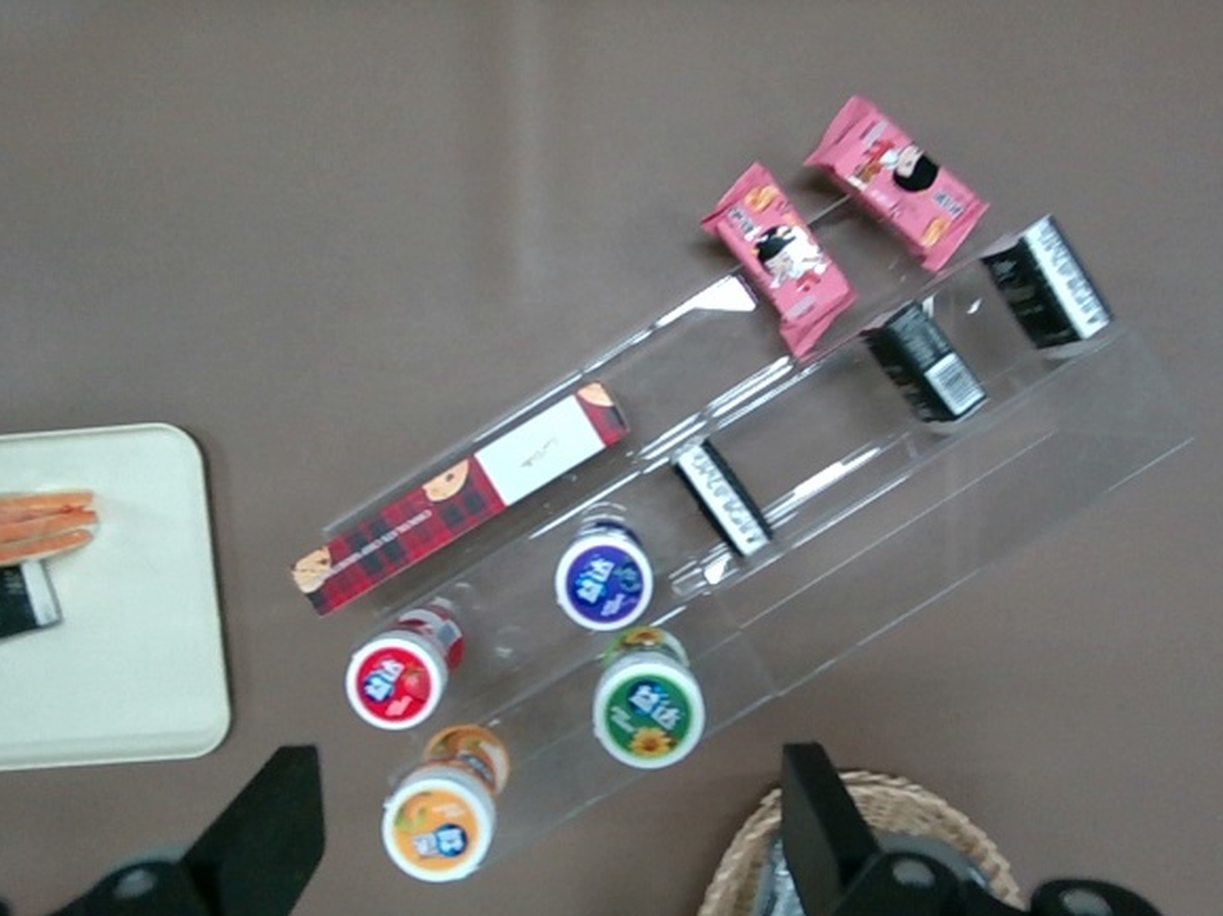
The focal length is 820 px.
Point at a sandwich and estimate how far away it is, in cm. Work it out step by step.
Position in the image: (9, 529)
Endpoints: (7, 496), (12, 562)
Apparent size = √((12 − 7)² + (562 − 496)²) = 66 px
Real size ≈ 4.7 cm
Depth = focal length × real size ÷ apparent size = 820 × 4.7 ÷ 66 = 58.4 cm
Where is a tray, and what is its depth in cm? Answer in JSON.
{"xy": [117, 688], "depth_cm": 64.7}
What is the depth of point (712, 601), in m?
0.61
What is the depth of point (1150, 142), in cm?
60.8
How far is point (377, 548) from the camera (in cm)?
52.7
